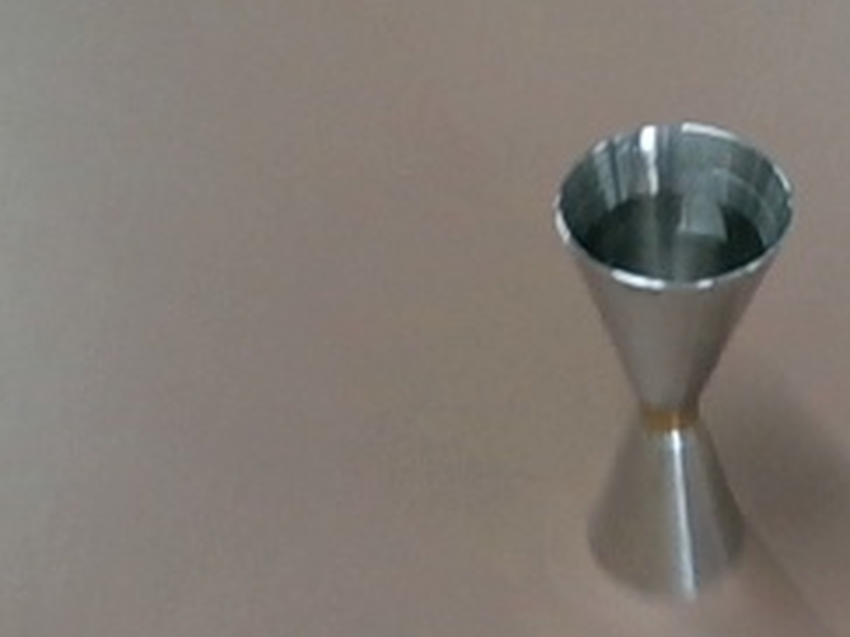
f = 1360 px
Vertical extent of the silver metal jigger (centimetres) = 10.5
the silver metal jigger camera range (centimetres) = 30.0
